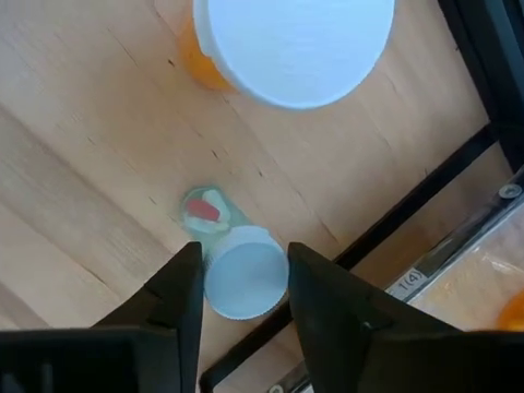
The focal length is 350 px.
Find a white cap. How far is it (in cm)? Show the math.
Pixel: (293, 49)
Edge pixels: (205, 54), (380, 54)
Span in pixels = 380 − 205 = 175 px
Physical span ≈ 4.2 cm
Distance = focal length × physical span ÷ span in pixels = 350 × 4.2 ÷ 175 = 8.4 cm
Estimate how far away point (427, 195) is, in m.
0.183
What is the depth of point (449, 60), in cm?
16.1
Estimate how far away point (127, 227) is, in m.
0.153
